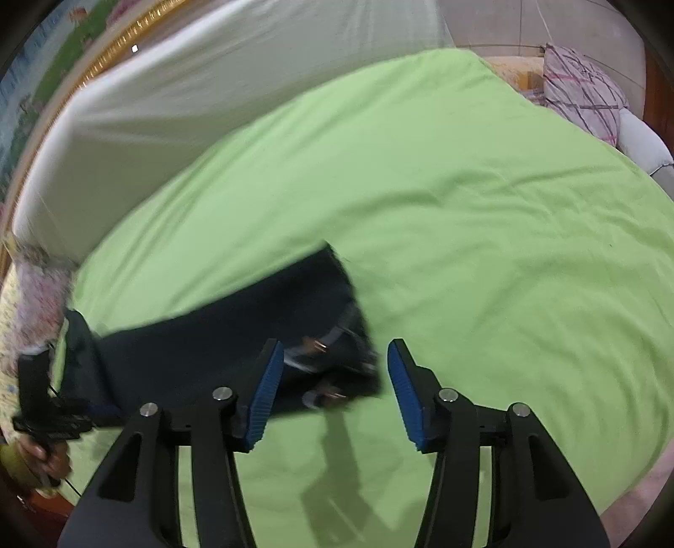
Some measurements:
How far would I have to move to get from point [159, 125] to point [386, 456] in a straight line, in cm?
approx. 60.2 centimetres
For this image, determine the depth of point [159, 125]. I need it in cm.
approx. 35.6 centimetres
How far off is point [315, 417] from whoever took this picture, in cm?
approx. 15.6 centimetres
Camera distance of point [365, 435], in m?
approx. 0.141 metres
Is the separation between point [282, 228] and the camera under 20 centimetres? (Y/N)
N
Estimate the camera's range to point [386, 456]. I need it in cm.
approx. 13.1 centimetres
